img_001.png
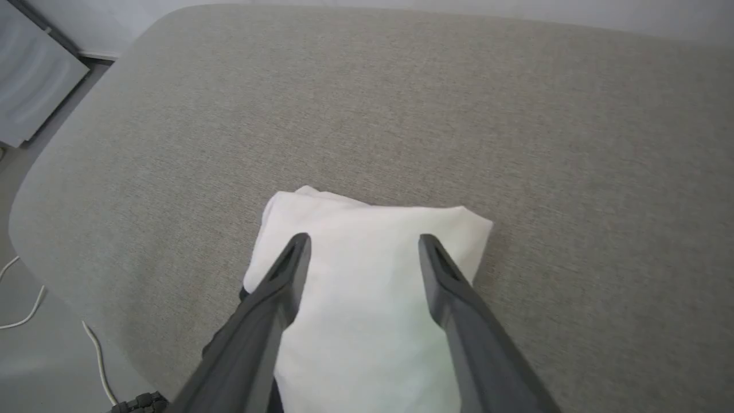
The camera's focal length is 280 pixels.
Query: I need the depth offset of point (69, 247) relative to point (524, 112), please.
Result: Point (69, 247) is farther by 7.5 cm.
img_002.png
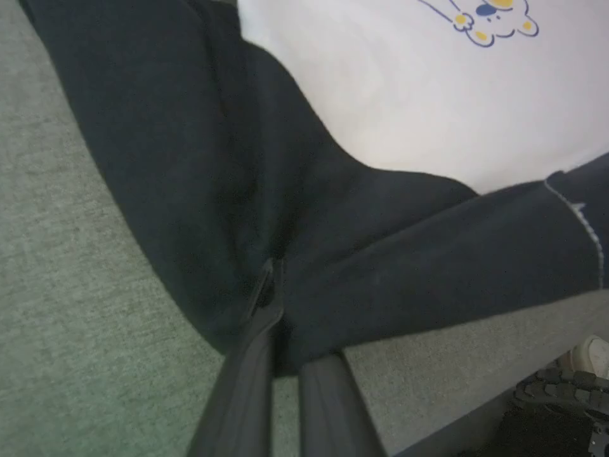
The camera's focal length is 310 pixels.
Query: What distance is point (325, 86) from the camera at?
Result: The depth is 13.2 cm.
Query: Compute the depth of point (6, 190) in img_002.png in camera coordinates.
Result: About 9.8 cm.
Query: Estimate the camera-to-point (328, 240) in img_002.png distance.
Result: 11.0 cm or so.
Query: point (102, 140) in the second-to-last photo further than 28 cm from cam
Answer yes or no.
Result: Yes.
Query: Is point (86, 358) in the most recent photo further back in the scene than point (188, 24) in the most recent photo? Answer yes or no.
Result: No.
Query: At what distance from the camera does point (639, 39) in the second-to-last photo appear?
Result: Looks like 26.3 cm.
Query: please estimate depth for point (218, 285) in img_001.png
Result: 23.7 cm, roughly.
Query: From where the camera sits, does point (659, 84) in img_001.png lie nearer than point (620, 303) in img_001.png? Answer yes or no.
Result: No.
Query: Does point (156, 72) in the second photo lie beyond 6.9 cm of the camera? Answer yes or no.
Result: Yes.
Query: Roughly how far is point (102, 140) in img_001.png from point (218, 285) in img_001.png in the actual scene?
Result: roughly 29.1 cm
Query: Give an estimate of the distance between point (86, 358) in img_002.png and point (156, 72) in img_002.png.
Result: 9.9 cm or so.
